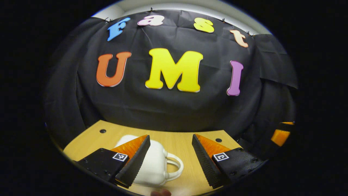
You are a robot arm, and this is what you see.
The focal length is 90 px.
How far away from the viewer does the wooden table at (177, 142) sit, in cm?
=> 48.1 cm.
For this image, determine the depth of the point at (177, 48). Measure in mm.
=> 453 mm.
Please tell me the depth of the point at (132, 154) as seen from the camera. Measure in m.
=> 0.075 m.
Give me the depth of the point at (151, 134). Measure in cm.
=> 53.1 cm.
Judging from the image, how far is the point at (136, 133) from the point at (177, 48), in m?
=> 0.685 m.
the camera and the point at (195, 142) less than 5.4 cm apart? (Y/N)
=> N.
